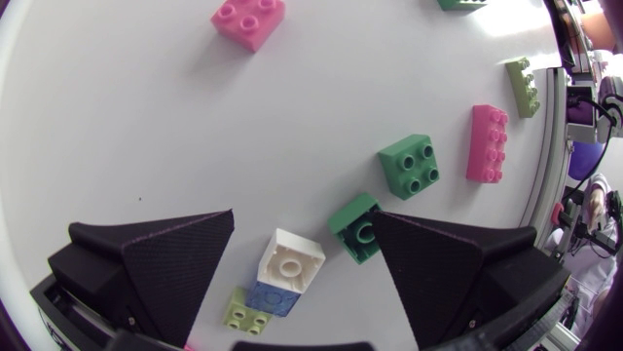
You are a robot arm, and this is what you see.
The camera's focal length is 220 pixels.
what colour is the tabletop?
The tabletop is white.
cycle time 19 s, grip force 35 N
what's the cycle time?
19 s
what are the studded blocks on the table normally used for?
building toys and models
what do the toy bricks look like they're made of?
They look like moulded plastic.
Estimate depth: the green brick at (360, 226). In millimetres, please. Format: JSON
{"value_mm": 121}
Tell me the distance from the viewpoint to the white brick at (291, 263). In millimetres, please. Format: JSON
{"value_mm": 123}
